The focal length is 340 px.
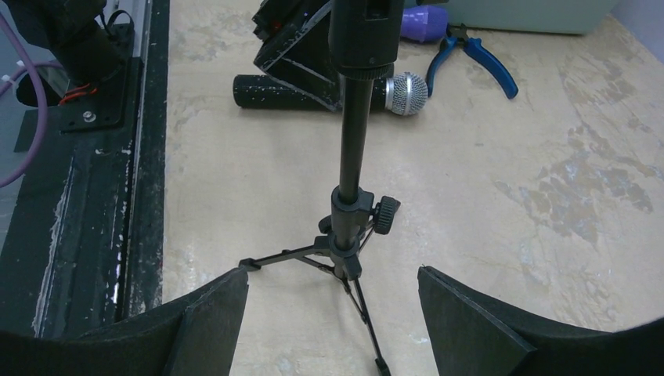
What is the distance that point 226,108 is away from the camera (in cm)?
43.5

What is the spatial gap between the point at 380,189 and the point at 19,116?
1.473 feet

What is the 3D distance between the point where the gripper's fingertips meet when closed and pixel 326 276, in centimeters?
18.8

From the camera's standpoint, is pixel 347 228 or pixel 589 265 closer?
pixel 347 228

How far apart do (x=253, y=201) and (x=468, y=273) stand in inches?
9.18

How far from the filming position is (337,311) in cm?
31.2

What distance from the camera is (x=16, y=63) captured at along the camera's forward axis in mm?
459

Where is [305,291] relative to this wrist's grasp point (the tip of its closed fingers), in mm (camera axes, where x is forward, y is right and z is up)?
(175, -28, -58)

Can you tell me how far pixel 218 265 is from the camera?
13.08 inches

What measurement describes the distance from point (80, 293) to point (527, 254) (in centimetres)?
43.4

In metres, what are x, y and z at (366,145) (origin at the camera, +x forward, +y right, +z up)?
(0.408, 0.034, 0.056)

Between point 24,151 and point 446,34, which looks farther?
point 446,34

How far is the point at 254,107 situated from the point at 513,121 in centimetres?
32.7

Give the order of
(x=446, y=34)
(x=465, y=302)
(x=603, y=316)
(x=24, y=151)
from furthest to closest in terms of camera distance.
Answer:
(x=446, y=34)
(x=24, y=151)
(x=603, y=316)
(x=465, y=302)

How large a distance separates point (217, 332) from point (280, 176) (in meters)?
0.29

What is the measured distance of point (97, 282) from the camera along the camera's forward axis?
31.9 centimetres

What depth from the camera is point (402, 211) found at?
36.4 centimetres

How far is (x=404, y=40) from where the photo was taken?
505 mm

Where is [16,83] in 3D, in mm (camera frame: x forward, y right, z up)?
(438, -419, 142)

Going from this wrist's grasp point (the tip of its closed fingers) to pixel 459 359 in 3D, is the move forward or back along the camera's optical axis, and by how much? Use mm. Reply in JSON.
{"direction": "back", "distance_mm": 46}

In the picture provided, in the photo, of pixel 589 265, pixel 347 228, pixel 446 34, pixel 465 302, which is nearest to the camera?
pixel 465 302

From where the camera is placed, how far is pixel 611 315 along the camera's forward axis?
31.3 centimetres

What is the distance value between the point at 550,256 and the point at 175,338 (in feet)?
1.20

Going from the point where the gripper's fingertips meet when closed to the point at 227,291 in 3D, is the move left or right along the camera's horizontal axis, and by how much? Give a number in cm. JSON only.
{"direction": "left", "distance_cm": 3.6}

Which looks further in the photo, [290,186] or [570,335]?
[290,186]

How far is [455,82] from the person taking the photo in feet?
1.52

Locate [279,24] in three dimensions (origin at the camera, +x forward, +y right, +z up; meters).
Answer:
(0.244, -0.042, 0.121)
